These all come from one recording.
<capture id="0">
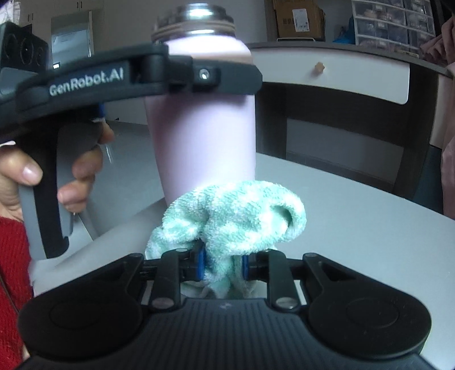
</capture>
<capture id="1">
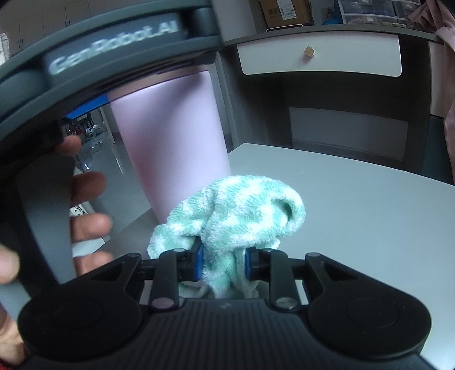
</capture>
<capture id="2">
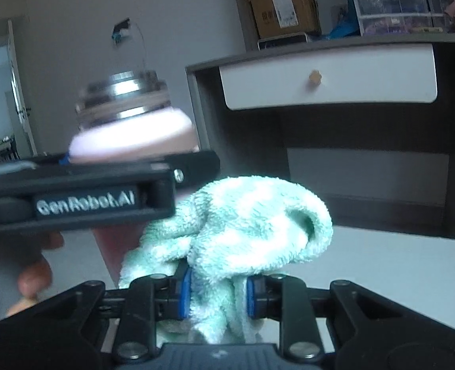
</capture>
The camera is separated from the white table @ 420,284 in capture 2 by 21.8 cm.
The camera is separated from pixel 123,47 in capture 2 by 181.6 cm.
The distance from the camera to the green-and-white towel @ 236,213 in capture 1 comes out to 10.9 cm.
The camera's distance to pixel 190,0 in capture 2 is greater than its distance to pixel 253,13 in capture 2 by 33.3 cm.
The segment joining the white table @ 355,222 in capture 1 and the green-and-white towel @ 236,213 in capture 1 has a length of 14.4 cm.
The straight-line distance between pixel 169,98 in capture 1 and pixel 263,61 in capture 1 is 68.8 cm.
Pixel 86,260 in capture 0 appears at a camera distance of 19.7 cm.
